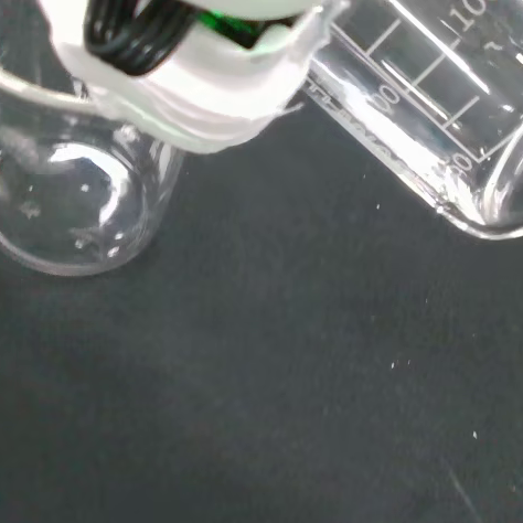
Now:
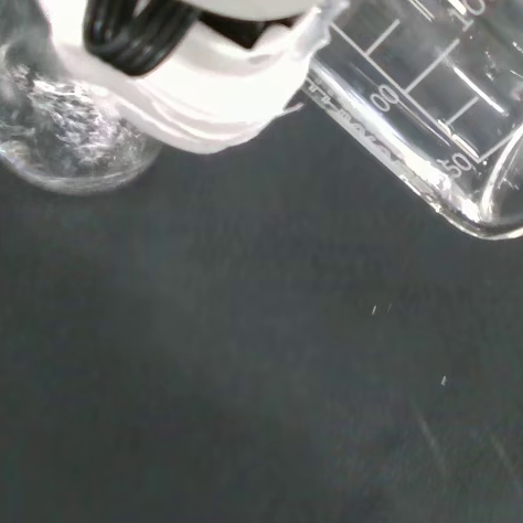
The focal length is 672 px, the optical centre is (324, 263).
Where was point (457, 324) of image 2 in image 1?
[484, 372]
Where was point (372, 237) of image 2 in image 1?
[385, 289]
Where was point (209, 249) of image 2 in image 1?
[216, 317]
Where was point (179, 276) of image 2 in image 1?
[186, 347]
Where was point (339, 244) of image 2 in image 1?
[351, 299]
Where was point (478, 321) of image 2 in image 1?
[507, 367]
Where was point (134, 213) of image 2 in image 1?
[138, 288]
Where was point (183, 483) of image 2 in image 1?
out of view
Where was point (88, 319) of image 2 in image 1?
[95, 399]
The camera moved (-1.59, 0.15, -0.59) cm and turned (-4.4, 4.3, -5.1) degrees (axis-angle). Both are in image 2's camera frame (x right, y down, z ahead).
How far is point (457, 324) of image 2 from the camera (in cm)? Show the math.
In image 1: (484, 372)
Lens distortion: small
Corrected for the turn = (484, 372) rotated by (4.4, -4.3, 5.1) degrees = (423, 330)
Disparity in x = 423 - 457 = -34 px
Pixels from centre = 423 - 324 = 99 px
Depth = (focal length × move right - pixels from centre × move ahead) / disparity = (672 × (-1.59) - 99 × (-0.59)) / (-34) = (-1068.48 - (-58.41)) / (-34) = -1010.07 / (-34) = 29.7 cm
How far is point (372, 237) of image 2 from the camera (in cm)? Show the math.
In image 1: (385, 289)
Lens distortion: small
Corrected for the turn = (385, 289) rotated by (4.4, -4.3, 5.1) degrees = (334, 240)
Disparity in x = 334 - 372 = -38 px
Pixels from centre = 334 - 324 = 10 px
Depth = (focal length × move right - pixels from centre × move ahead) / disparity = (672 × (-1.59) - 10 × (-0.59)) / (-38) = (-1068.48 - (-5.9)) / (-38) = -1062.58 / (-38) = 28.0 cm
